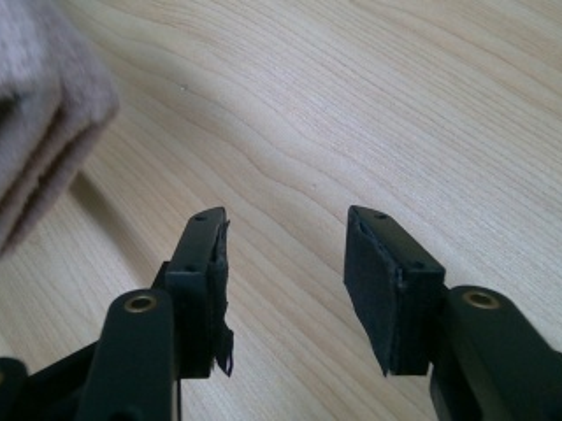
<question>From where this photo was taken, how far away is pixel (338, 383) (cm)?</question>
<answer>15.4</answer>
<question>10 cm — is pixel (76, 299) closer than that to the camera? Reply YES or NO.</question>
<answer>NO</answer>
<question>I'm trying to tell which is farther from the camera, pixel (280, 211) or pixel (141, 107).</question>
<answer>pixel (141, 107)</answer>
<question>please estimate depth for pixel (4, 313)
(Unit: cm)</question>
<answer>17.7</answer>
